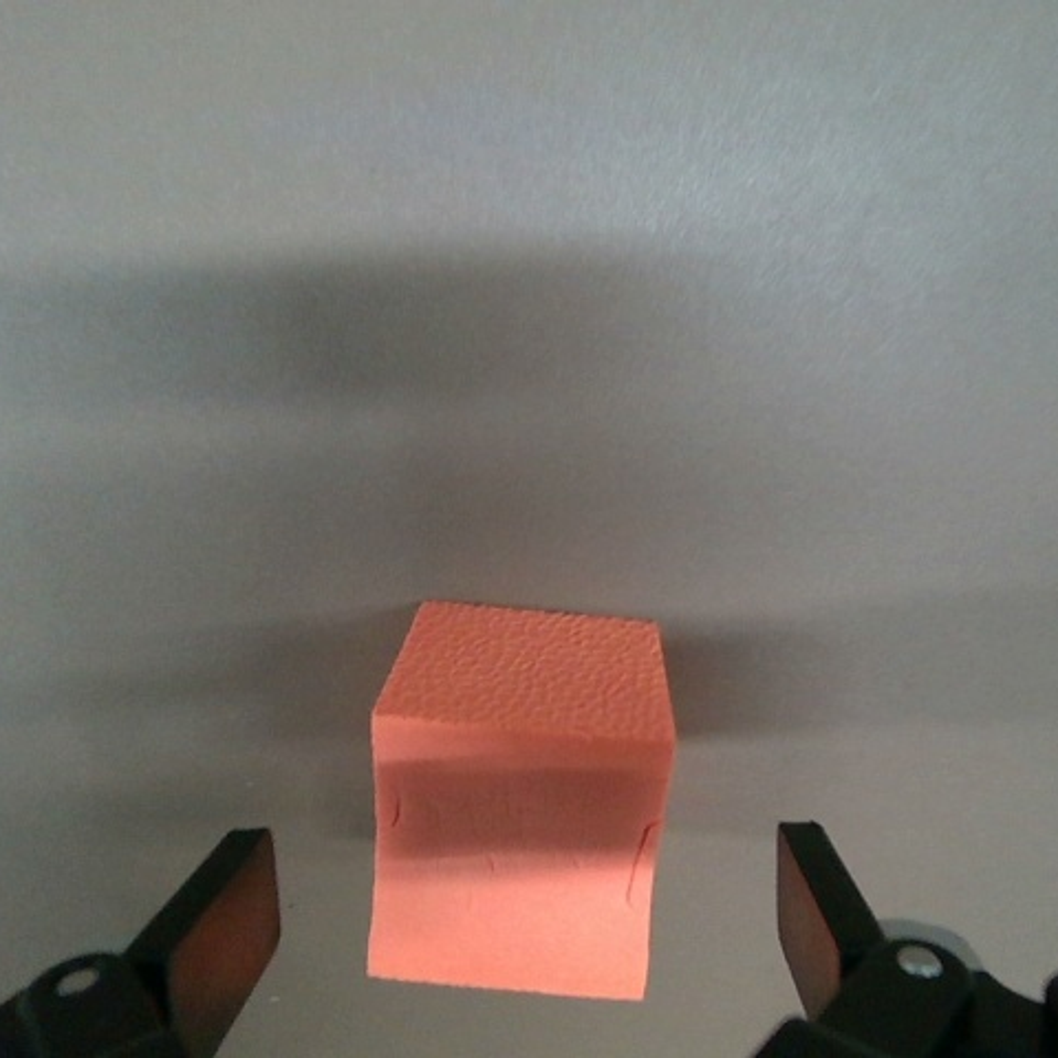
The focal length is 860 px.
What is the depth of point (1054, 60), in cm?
17.1
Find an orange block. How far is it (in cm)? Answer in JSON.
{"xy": [523, 721], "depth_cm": 16.0}
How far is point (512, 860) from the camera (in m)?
0.167
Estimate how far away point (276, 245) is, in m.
0.184
